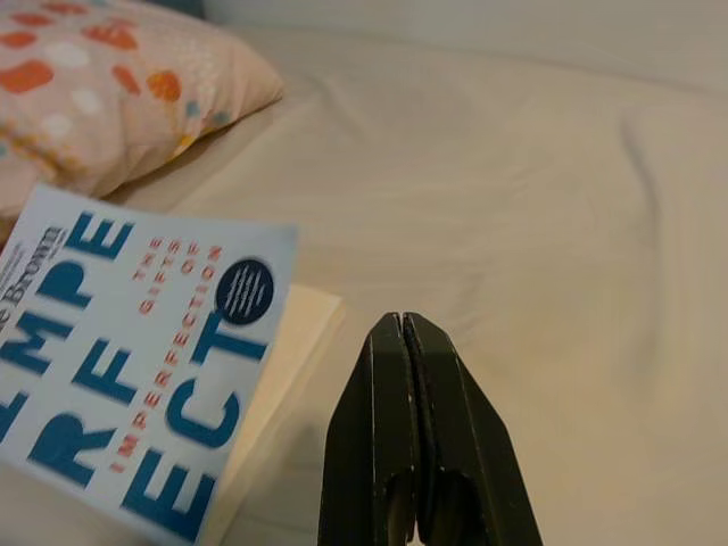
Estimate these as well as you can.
### I'm wondering how far the surface at (145, 195) is from the surface at (681, 295). Roughly is fine.
422 millimeters.

### How far is the surface at (145, 193) away from the surface at (364, 425)? Roughly is fine.
406 millimeters.

### From the camera, how far is the surface at (681, 295)? Roughly is fine.
295 millimeters.

### Tell me how far into the scene the surface at (145, 195) sits, measured from the camera. Roughly is fine.
414 millimeters.

### I'd like to know which is nearer the camera: the surface at (372, 278) or the surface at (164, 229).
The surface at (164, 229).

### what depth is the surface at (145, 193) at
Roughly is fine.
416 millimeters.

